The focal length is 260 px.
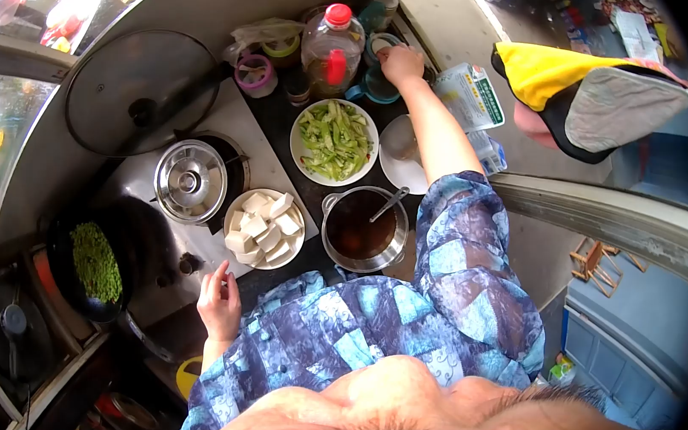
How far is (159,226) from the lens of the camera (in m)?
0.579

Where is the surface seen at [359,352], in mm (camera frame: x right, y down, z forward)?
(16, 129, 224)

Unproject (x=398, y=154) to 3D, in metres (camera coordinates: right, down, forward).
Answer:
(0.121, -0.135, 0.566)

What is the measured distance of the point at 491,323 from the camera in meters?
0.164

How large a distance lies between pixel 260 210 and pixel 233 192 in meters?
0.074

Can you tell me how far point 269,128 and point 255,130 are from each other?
0.113 ft

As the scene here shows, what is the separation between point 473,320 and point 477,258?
0.225 ft

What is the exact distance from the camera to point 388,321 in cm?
23.8

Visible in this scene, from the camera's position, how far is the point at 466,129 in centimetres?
53.1

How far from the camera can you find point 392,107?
56.8 cm

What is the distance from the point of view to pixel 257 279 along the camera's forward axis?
625 mm

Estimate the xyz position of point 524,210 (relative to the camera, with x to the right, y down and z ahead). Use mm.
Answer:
(378, -14, 451)

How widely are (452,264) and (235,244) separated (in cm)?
43.2

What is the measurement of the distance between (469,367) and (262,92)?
1.963 feet

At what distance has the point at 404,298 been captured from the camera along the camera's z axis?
243mm

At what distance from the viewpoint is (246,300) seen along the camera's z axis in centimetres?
62.5

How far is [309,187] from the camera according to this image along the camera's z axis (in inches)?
23.61

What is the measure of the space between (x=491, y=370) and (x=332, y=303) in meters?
0.180
